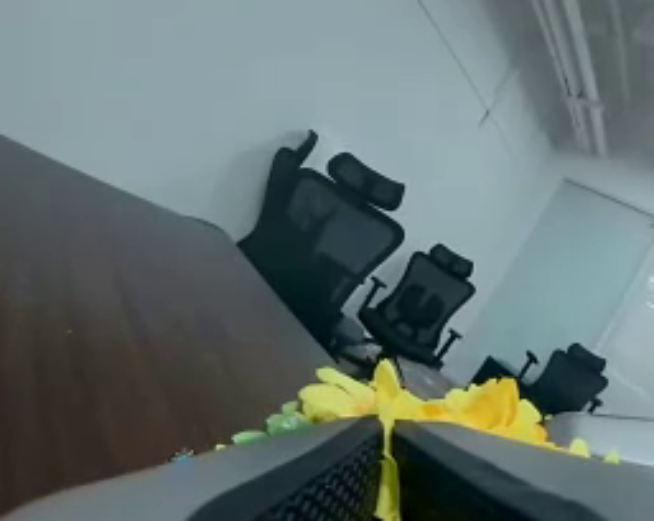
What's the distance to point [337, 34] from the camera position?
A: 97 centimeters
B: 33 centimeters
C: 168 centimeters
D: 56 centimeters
C
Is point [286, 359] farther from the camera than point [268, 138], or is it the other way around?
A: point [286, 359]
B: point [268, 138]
B
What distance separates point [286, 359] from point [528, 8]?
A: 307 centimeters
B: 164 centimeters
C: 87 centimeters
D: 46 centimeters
A
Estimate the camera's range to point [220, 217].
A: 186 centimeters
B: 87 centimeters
A
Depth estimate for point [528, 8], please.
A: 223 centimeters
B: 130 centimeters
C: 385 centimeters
A
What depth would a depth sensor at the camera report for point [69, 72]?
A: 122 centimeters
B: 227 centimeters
A
